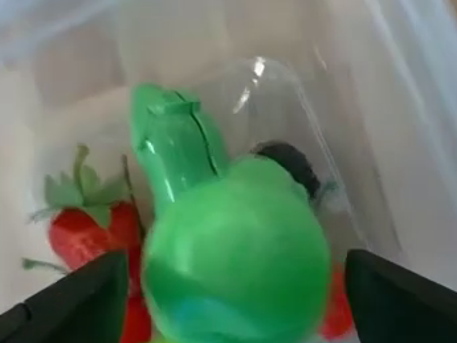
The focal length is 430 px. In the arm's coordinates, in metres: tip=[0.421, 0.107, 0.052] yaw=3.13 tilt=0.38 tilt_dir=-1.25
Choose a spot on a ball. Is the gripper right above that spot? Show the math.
Ball: pixel (237, 266)
Going straight down, the gripper lands at: (247, 272)
Error right in the image: about -0.002 m
Error up in the image: about 0.002 m
Image right, in the arm's axes = (cos(yaw), sin(yaw)) = (cos(3.13), sin(3.13)) = (-1.000, 0.012)
Image up, in the arm's axes = (-sin(yaw), cos(yaw)) = (-0.012, -1.000)
Move = error right * image right + error up * image up = -0.002 * (-1.000, 0.012) + 0.002 * (-0.012, -1.000) = (0.002, -0.002) m
Goal = tip + move = (0.421, 0.107) + (0.002, -0.002) = (0.423, 0.105) m
Length of the move = sqrt(0.002^2 + (-0.002)^2) = 0.003 m
Lined up (within 0.02 m)? 0.003 < 0.02, so yes
